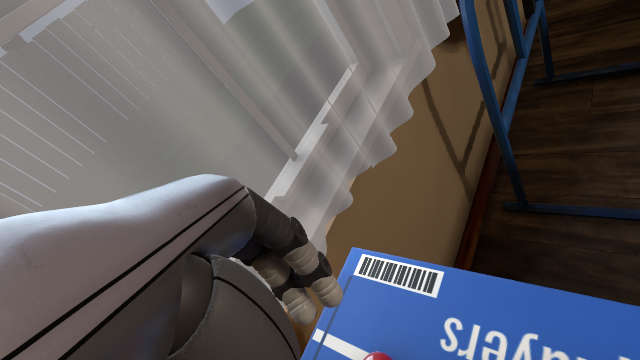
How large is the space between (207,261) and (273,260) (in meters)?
0.093

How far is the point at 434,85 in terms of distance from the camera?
0.732 metres

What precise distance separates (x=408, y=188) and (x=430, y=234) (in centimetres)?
14.7

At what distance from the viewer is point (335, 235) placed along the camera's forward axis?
50.0cm

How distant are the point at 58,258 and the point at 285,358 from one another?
2.11 inches

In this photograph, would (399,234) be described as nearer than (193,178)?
No

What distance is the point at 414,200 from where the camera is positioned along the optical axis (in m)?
0.676

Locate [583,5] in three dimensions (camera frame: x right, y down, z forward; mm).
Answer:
(1053, -697, 1302)

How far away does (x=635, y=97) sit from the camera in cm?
93.7

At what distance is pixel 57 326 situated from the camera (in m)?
0.044

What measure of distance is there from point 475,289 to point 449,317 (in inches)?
0.91

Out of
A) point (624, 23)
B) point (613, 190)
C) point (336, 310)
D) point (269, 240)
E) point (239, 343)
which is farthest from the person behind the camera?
point (624, 23)

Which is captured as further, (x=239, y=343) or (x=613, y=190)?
(x=613, y=190)

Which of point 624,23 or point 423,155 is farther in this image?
point 624,23

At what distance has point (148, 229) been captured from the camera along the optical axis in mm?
66

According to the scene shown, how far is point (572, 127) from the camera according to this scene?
3.234ft

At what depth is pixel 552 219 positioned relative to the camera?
2.785ft

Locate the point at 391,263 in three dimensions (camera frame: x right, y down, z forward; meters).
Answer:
(0.053, 0.062, 0.240)

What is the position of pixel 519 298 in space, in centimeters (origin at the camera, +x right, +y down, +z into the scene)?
(11.1, 6.6, 18.1)

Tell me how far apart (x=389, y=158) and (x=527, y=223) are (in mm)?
533

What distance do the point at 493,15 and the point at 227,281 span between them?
121.9 centimetres

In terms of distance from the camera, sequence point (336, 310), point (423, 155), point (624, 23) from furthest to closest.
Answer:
1. point (624, 23)
2. point (423, 155)
3. point (336, 310)

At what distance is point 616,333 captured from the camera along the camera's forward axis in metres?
0.151
